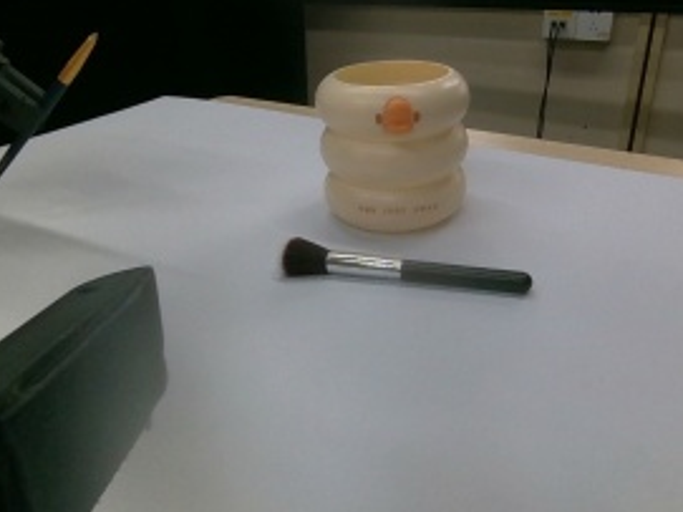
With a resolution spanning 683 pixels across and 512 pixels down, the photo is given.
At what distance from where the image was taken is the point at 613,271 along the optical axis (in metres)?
0.315

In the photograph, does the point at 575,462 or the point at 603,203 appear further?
the point at 603,203

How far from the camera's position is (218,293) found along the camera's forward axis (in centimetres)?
33.0

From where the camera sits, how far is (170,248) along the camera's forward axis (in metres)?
0.382

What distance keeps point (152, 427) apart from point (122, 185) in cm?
30.0

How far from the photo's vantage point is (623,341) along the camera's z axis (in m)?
0.261

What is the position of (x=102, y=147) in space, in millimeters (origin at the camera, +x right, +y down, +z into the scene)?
(-247, -113, 583)

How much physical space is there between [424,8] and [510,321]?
151.4cm

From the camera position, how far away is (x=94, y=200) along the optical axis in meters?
0.463

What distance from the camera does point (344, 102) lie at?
33.9 cm

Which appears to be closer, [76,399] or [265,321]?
[76,399]

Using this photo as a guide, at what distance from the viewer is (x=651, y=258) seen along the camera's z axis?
323 mm

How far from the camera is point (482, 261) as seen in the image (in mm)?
338

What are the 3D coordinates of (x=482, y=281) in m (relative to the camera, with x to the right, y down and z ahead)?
(0.080, 0.014, 0.306)

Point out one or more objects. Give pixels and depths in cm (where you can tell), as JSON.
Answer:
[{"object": "cup", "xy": [396, 139], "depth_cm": 33.5}, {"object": "makeup brush", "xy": [409, 273], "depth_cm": 31.8}, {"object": "thin brush", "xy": [76, 64]}]

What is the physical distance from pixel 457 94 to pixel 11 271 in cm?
31.1

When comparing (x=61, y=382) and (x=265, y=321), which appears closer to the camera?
(x=61, y=382)

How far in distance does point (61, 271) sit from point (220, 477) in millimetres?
214
